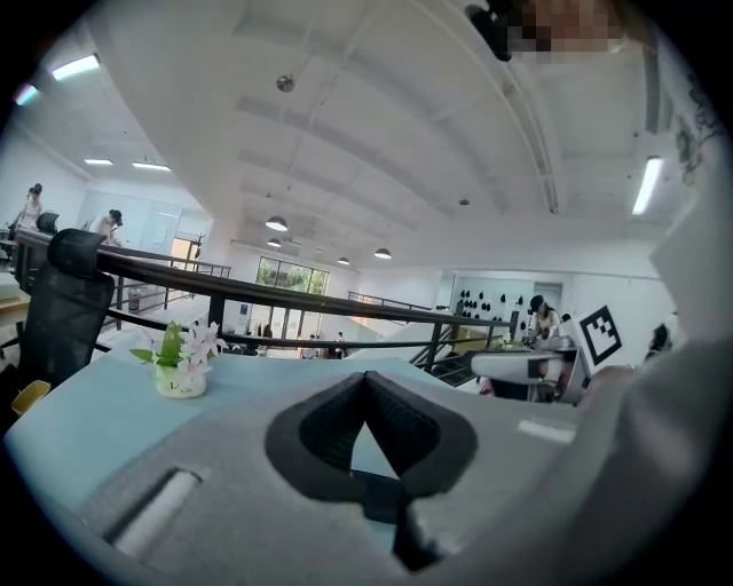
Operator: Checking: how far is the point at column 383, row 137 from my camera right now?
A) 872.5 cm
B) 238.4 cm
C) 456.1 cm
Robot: B
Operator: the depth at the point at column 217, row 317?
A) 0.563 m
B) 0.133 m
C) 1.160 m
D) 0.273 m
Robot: A
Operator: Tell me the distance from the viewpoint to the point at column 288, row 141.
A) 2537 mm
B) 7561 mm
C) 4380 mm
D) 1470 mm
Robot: A
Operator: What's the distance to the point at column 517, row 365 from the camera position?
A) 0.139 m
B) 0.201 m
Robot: A
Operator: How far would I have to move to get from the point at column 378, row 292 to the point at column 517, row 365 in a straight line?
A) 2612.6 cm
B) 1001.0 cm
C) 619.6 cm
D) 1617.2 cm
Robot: C
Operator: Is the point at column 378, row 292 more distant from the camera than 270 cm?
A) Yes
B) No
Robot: A
